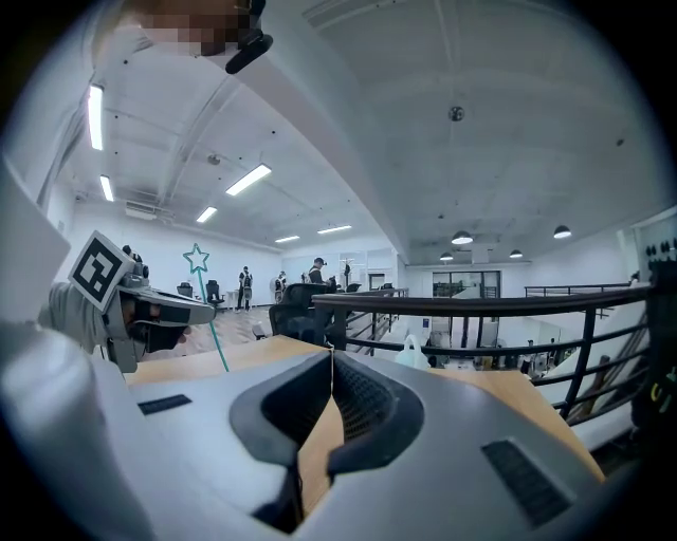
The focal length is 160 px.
Depth reading at the point at (450, 327)? Answer in a sentence.

The camera sees the point at (450, 327) at a depth of 19.4 feet.

is the point at (294, 385) nearer to camera compared to the point at (249, 325)

yep

What is the distance between the camera and the point at (415, 141)? Answer in a sentence.

The camera's distance to the point at (415, 141) comes out to 6.9 feet.

Can you estimate how far the point at (249, 325) is from the point at (294, 385)? Answer in a sentence.

Measured in 3D, the distance from the point at (294, 385) to the point at (249, 325) is 13.9 feet.

